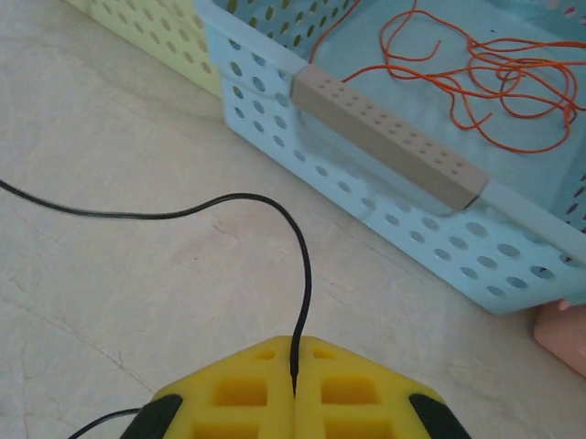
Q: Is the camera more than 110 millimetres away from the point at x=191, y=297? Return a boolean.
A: True
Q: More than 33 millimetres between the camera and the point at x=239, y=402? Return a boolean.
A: True
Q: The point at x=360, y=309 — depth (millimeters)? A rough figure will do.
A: 182 millimetres.
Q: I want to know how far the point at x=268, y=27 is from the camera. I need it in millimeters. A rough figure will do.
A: 206 millimetres.
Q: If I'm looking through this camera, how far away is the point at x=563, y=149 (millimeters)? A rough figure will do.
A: 242 millimetres.
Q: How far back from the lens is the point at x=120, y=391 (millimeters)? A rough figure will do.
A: 155 millimetres.
